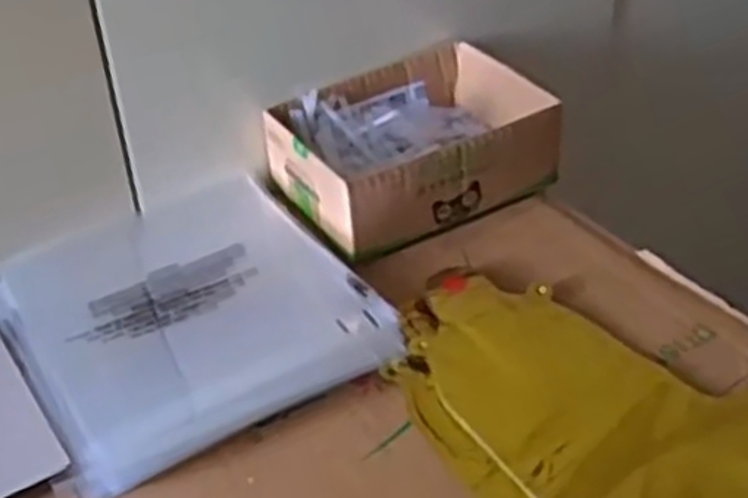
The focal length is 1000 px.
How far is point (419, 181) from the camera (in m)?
0.709
